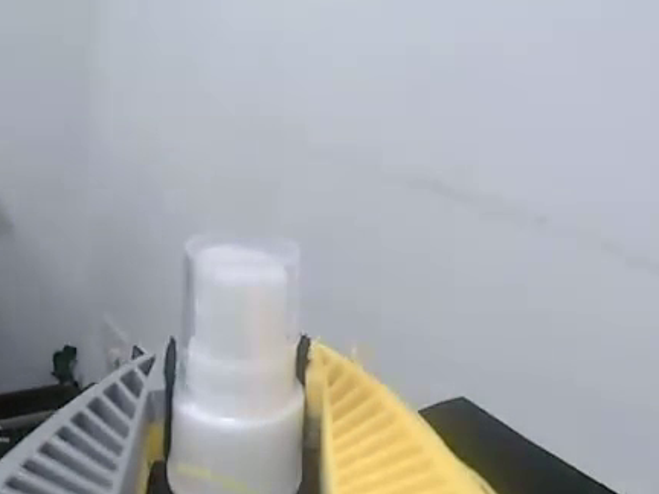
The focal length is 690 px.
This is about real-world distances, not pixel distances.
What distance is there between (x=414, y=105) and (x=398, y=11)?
9.2cm

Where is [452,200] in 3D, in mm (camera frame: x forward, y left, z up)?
(641, -110, 42)

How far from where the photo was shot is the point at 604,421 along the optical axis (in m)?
0.56

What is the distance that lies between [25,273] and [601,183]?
0.94 m

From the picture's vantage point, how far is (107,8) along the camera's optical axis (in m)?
1.06

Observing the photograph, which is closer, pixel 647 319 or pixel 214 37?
pixel 647 319

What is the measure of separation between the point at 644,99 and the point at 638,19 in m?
0.06

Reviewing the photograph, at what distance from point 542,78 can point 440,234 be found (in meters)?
0.16

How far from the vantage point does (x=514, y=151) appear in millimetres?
596

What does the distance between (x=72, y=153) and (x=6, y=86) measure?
14.3 cm

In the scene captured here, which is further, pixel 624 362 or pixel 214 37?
pixel 214 37

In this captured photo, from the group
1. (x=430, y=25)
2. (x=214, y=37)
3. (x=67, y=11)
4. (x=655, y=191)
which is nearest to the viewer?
(x=655, y=191)

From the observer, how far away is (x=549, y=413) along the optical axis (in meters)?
0.59

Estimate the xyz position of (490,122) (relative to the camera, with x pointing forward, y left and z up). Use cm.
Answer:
(61.0, -13.6, 10.6)

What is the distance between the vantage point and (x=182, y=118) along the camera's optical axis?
37.06 inches

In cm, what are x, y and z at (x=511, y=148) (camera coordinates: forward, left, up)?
(59.7, -15.0, 8.2)

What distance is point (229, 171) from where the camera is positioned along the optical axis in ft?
2.87

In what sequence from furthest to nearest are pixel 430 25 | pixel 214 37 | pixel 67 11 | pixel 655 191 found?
pixel 67 11, pixel 214 37, pixel 430 25, pixel 655 191

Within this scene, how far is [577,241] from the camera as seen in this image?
1.844 feet

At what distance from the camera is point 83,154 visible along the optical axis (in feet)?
3.73

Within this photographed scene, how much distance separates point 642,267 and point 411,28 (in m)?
0.30

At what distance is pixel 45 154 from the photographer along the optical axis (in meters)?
1.11

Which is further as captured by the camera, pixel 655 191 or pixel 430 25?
pixel 430 25
